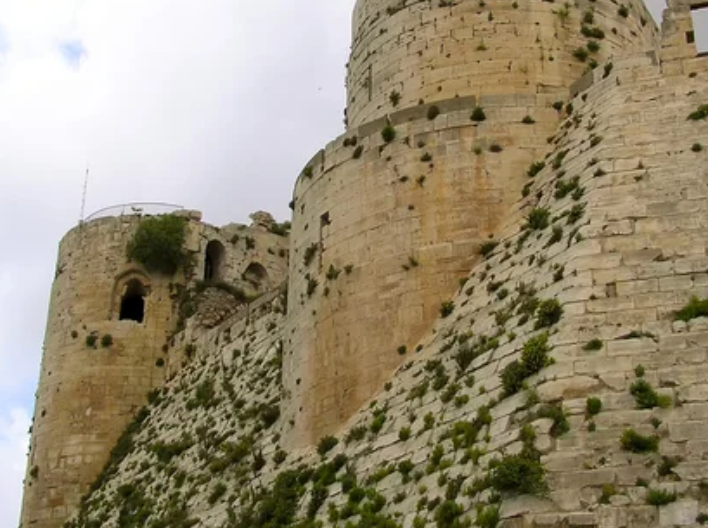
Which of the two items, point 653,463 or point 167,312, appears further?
point 167,312

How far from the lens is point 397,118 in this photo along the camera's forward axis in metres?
17.5

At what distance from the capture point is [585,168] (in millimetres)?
14649

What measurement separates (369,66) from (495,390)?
8924mm

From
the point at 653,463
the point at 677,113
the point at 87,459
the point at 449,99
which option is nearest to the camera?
the point at 653,463

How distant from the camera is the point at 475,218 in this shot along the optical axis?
1627 centimetres

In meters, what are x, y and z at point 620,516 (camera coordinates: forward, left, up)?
(10.01, -2.47, -2.34)

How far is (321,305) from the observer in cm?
1734

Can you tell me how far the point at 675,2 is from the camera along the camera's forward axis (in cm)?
1567

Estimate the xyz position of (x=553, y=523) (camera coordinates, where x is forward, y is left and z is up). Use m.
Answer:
(10.22, -1.88, -2.45)

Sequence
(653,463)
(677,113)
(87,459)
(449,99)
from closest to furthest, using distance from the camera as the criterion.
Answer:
(653,463)
(677,113)
(449,99)
(87,459)

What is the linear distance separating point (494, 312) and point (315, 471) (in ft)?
11.7

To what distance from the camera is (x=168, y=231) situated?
29590mm

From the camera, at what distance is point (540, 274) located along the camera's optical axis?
44.9 ft

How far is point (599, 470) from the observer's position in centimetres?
1049

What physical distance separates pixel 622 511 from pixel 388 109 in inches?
407

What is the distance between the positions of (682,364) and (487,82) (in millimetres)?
8208

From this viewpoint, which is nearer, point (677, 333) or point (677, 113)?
point (677, 333)

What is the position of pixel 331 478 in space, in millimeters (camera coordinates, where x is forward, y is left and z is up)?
(15000, 310, -2968)

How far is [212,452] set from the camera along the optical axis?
22010 mm

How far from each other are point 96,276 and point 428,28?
1376cm

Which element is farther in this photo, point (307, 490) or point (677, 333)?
point (307, 490)

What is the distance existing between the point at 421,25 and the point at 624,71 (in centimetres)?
459
